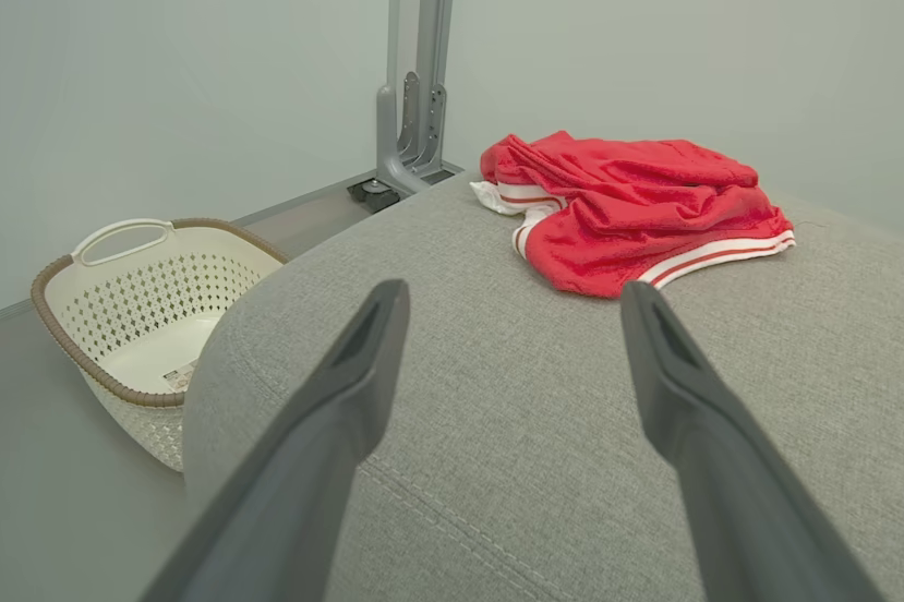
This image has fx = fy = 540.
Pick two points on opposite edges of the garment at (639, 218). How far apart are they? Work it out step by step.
Real size ≈ 22.0 cm
Edges: (489, 208), (791, 229)
Size in pixels = √((791 − 489)² + (229 − 208)²) = 303 px
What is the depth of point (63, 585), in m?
0.408
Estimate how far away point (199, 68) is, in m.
0.638
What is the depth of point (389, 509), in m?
0.228
